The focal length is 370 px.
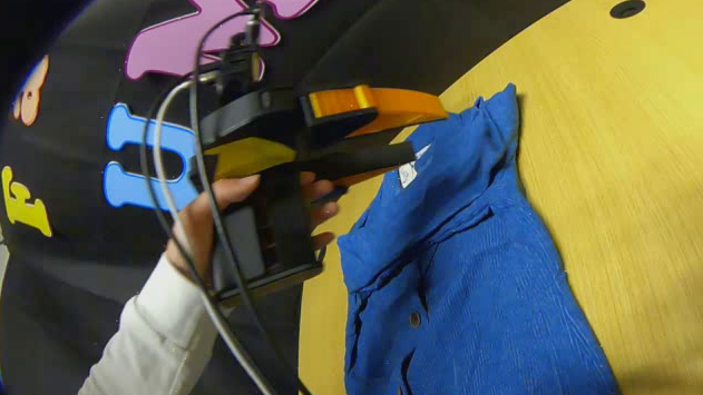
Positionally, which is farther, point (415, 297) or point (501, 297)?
point (415, 297)

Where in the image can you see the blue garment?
[472,327]

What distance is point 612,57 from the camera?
311mm

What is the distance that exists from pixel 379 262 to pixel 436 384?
0.829 ft

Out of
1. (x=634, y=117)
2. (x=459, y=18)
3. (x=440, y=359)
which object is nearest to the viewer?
(x=634, y=117)

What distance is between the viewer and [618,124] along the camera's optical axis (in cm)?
26.3

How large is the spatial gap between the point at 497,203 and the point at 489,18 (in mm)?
417

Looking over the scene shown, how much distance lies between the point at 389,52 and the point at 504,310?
1.756 ft

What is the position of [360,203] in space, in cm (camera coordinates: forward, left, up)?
(81.6, -2.0, -1.4)

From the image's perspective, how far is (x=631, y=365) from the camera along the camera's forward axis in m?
0.16

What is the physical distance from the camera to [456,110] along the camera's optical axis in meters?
0.59

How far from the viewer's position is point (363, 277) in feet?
1.84

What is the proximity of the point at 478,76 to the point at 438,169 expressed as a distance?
0.747 feet

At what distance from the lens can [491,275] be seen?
0.32 m

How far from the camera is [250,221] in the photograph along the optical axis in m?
0.24

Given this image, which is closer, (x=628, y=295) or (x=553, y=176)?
(x=628, y=295)

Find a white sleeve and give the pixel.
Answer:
(127, 393)

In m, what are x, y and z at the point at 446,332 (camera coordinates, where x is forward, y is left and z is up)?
(0.342, -0.095, -0.161)

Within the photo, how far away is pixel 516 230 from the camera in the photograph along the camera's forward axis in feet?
1.00
